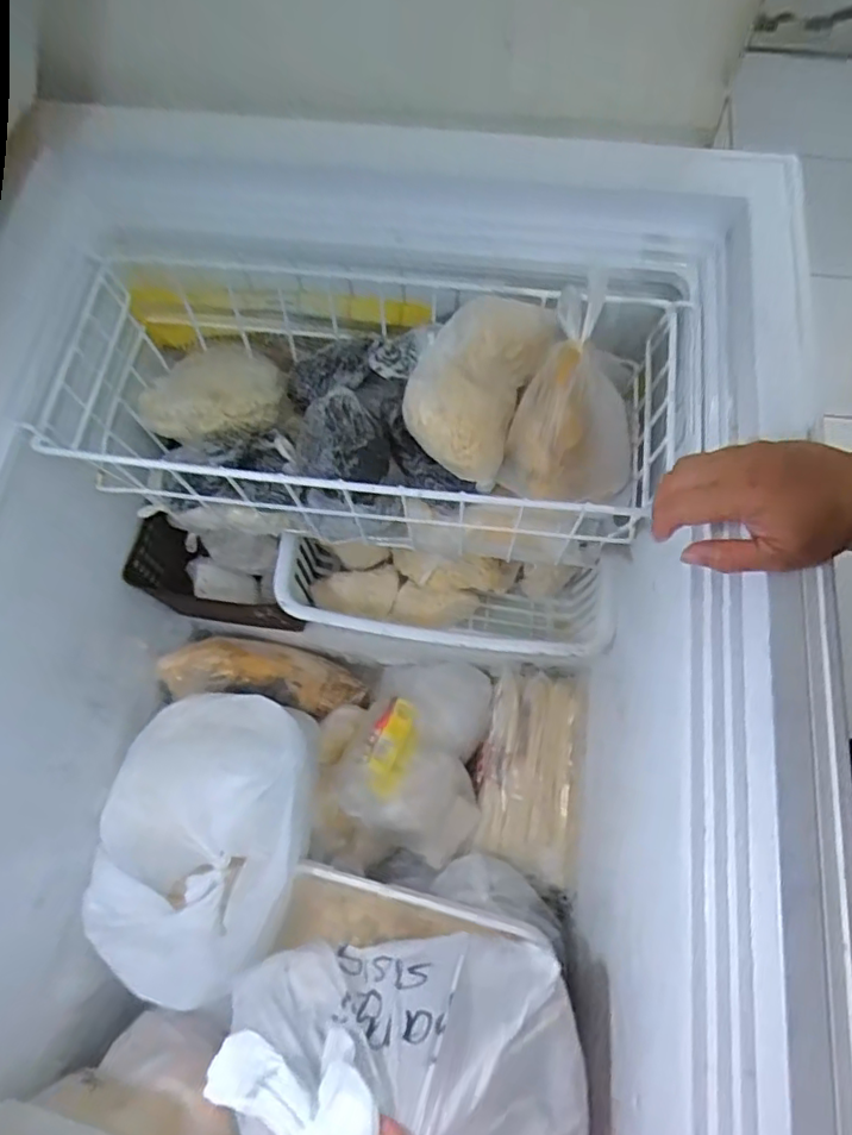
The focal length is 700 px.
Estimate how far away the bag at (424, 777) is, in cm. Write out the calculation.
Edge pixels: (438, 662), (438, 868)
Real span ≈ 25.0 cm
Span in the image = 868 - 662 = 206 px
Distance = focal length × real span / span in the image = 700 × 25.0 / 206 = 85.0 cm
